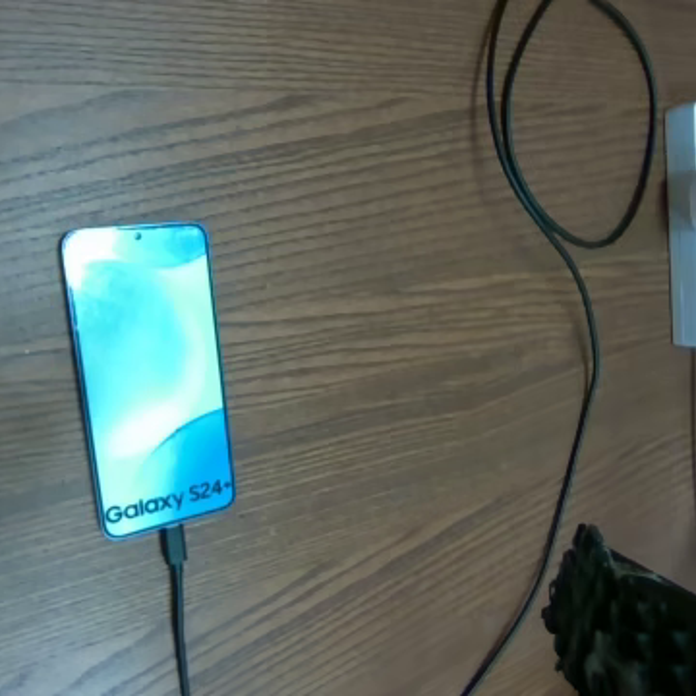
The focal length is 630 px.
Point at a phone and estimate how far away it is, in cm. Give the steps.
Pixel: (136, 269)
Edge pixels: (131, 227), (166, 524)
Apparent size = √((166 - 131)² + (524 - 227)²) = 299 px
Real size ≈ 15.6 cm
Distance from the camera = focal length × real size / apparent size = 630 × 15.6 / 299 = 32.9 cm
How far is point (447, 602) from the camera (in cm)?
44.9
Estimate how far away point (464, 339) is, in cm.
43.6
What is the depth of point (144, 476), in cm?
32.7
